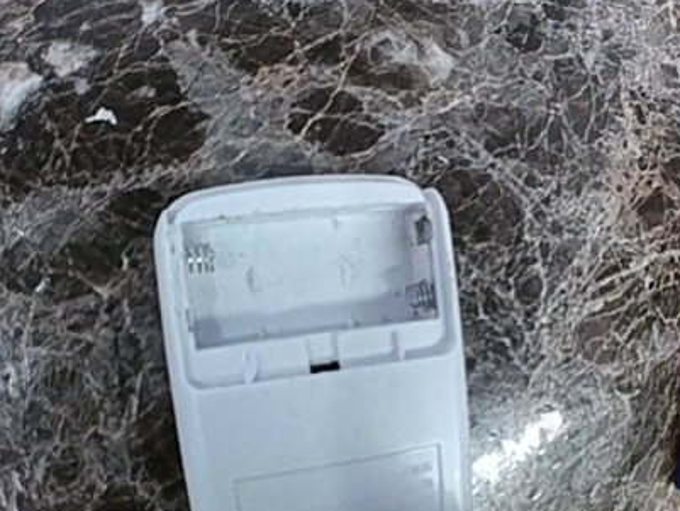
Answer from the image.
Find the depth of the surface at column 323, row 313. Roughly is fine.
10 centimetres
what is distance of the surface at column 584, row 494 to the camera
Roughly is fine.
13 centimetres
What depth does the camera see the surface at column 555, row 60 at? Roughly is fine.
14 centimetres
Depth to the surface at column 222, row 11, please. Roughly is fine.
12 centimetres
